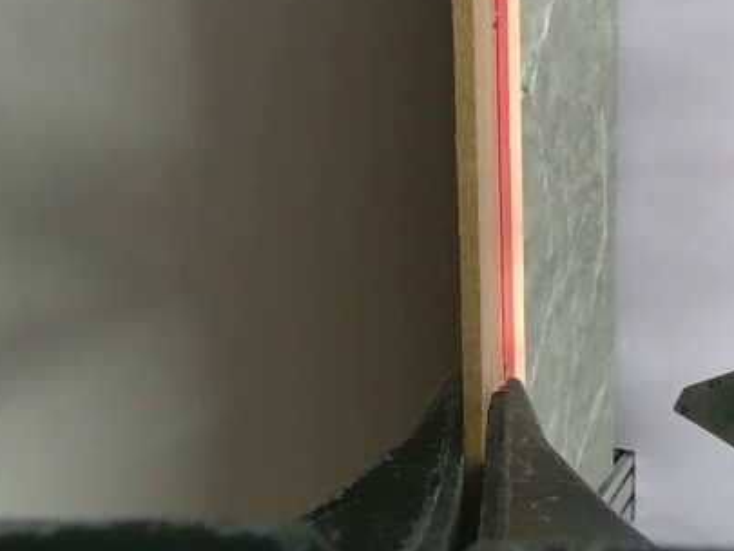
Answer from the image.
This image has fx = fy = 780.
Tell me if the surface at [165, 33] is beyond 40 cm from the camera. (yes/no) no
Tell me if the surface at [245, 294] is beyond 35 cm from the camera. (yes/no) no
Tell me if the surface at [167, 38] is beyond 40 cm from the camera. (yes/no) no
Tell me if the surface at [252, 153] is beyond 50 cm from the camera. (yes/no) no
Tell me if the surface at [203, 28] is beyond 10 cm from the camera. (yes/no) yes
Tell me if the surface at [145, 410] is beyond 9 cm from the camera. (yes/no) yes
